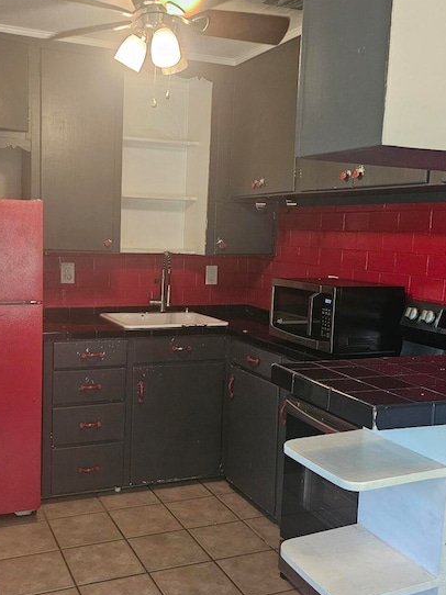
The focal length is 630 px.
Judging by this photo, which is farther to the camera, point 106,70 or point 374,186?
point 106,70

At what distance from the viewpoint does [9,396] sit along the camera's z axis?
2934 mm

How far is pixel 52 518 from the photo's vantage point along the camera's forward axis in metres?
3.09

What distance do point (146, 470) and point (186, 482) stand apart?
11.1 inches

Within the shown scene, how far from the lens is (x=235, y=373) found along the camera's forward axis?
135 inches

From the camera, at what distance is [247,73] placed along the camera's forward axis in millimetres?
3599

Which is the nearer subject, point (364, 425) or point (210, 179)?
point (364, 425)

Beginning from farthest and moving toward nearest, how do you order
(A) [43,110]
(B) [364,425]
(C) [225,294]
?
(C) [225,294] → (A) [43,110] → (B) [364,425]

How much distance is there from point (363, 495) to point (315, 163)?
1.79 m

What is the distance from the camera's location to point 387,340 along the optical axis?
2.85 m

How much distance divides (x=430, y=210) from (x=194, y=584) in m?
1.88

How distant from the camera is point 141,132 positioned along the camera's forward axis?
3.84 meters

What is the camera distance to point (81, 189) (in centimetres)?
341

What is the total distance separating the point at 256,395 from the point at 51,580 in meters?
1.29

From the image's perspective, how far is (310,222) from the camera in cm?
366

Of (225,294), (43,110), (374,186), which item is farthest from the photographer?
(225,294)

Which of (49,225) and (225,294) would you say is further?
(225,294)

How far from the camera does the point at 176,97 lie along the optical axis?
3.89m

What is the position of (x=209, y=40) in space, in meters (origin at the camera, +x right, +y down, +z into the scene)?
(-0.07, -1.36, 3.32)

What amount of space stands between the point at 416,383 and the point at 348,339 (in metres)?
1.31

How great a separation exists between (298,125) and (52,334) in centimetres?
196

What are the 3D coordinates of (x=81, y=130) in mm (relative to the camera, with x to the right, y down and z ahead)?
(-769, -912, 3380)

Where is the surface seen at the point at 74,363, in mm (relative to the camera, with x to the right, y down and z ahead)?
(-764, 340, 3189)
